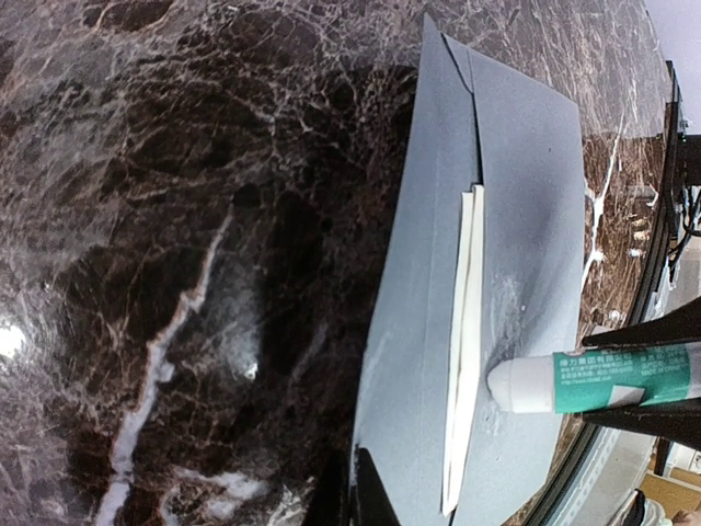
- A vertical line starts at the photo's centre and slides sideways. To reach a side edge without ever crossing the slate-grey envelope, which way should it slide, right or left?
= left
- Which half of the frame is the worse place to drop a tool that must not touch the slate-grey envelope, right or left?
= right
